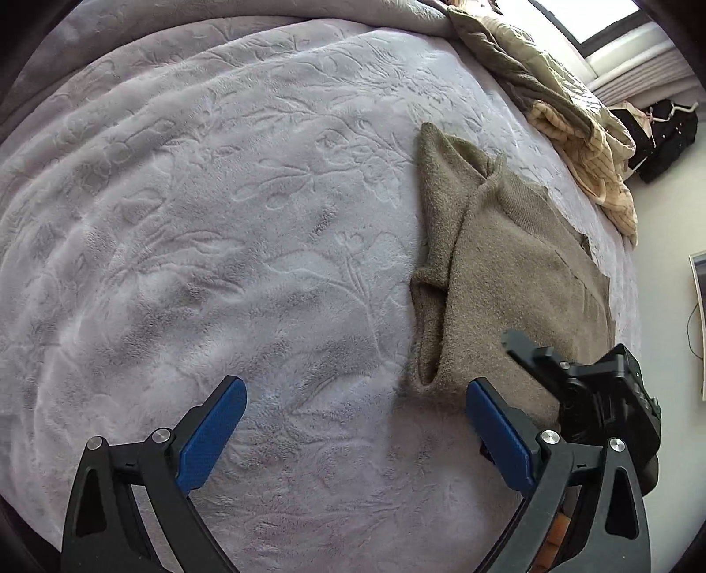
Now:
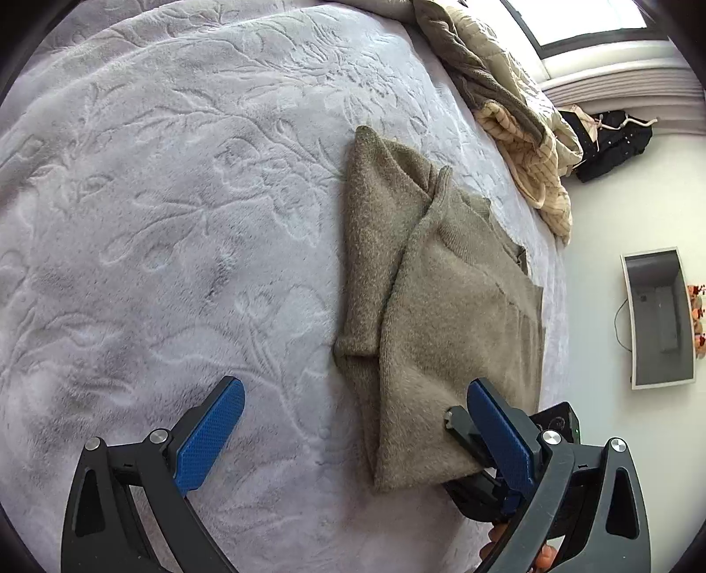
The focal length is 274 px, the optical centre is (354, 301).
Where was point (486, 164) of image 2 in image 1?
[542, 159]
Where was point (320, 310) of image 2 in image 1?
[402, 253]
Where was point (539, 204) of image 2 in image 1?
[601, 199]
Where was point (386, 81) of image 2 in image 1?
[441, 90]
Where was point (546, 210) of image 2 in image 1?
[609, 206]
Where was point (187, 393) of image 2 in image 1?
[290, 295]
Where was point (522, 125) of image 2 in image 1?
[570, 121]
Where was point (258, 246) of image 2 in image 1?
[353, 201]
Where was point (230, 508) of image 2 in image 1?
[304, 413]
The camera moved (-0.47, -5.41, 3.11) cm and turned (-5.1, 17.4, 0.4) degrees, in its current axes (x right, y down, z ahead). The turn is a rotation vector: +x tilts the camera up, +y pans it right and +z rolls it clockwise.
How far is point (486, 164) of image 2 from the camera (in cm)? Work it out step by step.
Match in image 1: (542, 159)
Lens distortion: too large to triangulate
Depth ≈ 33.7 cm
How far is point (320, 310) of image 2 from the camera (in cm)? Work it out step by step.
Match in image 1: (402, 253)
Lens distortion: small
With the camera's turn undone = (402, 253) rotated by (5.1, -17.4, -0.4) degrees = (318, 228)
Disparity in y = 228 - 310 = -82 px
Pixels from centre = 228 - 301 = -73 px
Depth = (focal length · move down - pixels from centre · move ahead) / disparity = (274 · (-5.41) - (-73) · 3.11) / (-82) = (-1482.34 - (-227.03)) / (-82) = -1255.31 / (-82) = 15.3 cm
